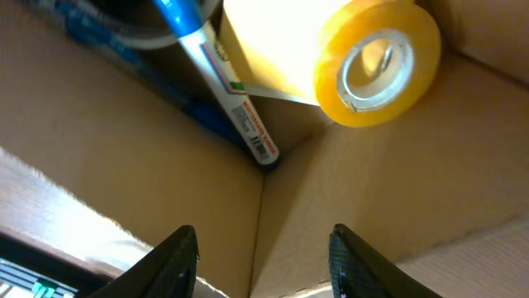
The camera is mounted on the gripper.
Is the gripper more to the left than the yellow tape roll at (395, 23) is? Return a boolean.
True
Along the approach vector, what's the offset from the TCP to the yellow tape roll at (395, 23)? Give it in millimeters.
71 millimeters
